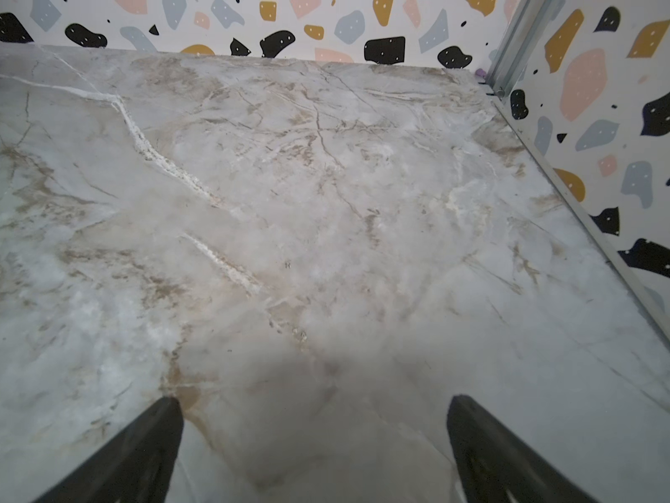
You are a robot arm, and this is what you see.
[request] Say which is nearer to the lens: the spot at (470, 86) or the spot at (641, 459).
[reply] the spot at (641, 459)
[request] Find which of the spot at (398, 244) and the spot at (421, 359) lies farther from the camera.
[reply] the spot at (398, 244)
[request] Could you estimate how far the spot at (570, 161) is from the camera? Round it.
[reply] 34 centimetres
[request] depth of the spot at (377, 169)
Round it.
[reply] 25 centimetres
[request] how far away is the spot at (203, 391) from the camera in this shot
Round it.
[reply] 14 centimetres
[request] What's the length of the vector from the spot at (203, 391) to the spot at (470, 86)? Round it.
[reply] 41 centimetres
